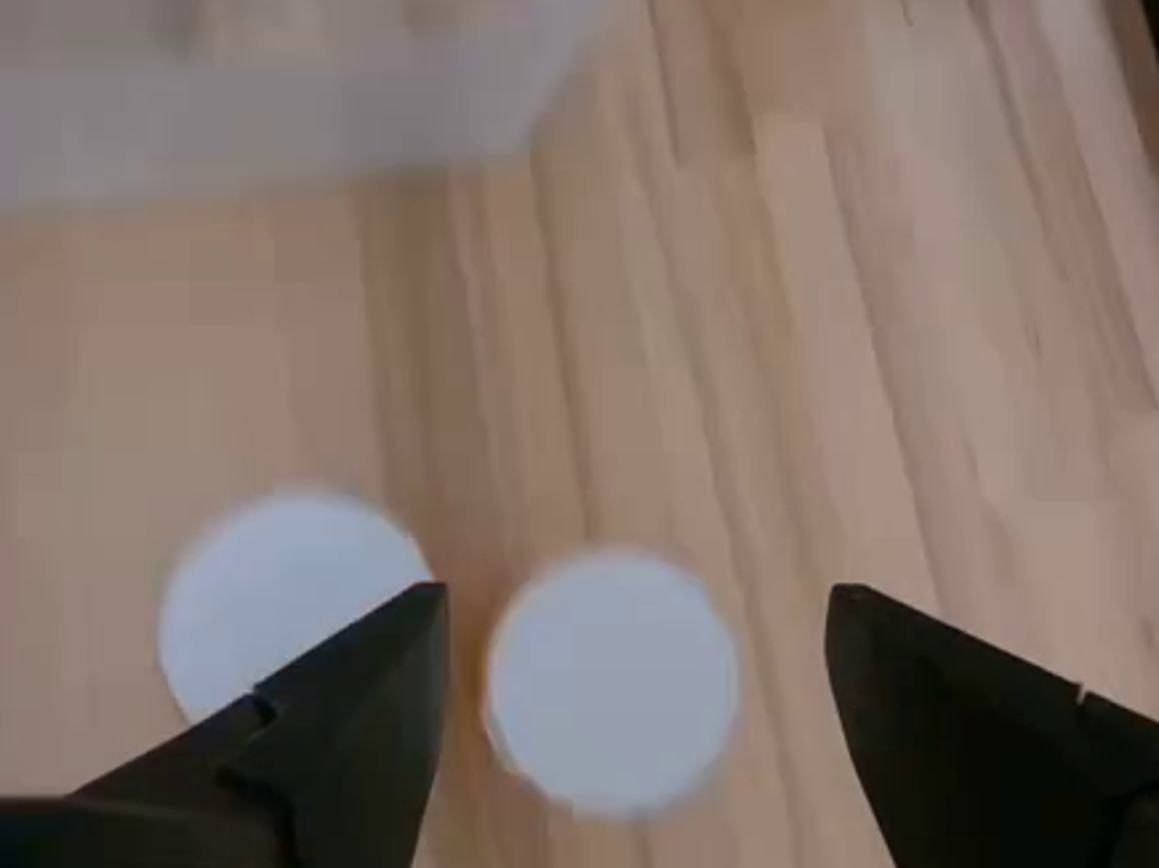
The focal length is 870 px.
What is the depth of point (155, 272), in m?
0.212
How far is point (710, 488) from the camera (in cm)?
23.3
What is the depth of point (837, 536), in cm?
24.0
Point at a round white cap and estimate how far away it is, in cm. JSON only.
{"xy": [611, 693], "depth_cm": 14.9}
